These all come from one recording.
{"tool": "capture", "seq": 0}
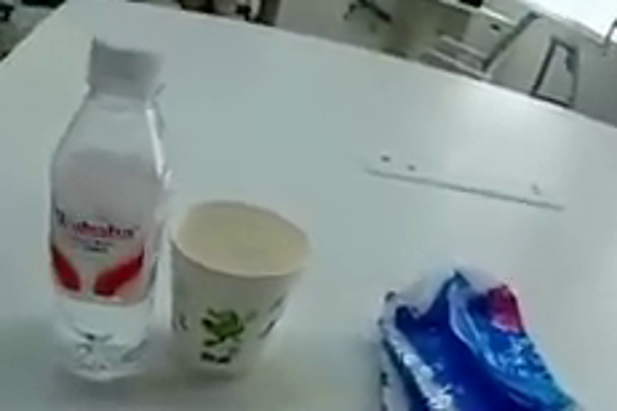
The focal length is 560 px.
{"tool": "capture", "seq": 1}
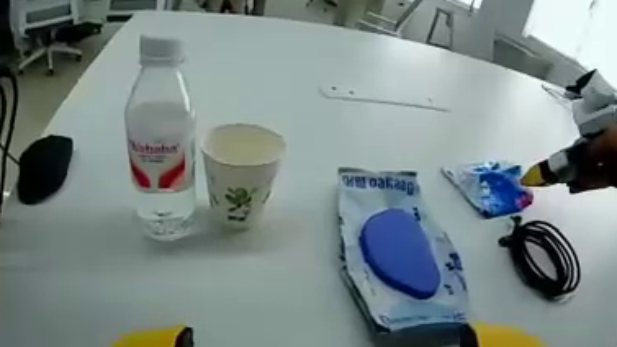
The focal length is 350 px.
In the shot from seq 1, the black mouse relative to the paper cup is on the left.
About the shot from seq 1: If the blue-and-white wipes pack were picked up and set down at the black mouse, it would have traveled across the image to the left.
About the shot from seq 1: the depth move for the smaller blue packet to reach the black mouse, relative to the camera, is closer
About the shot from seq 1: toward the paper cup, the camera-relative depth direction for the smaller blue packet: closer
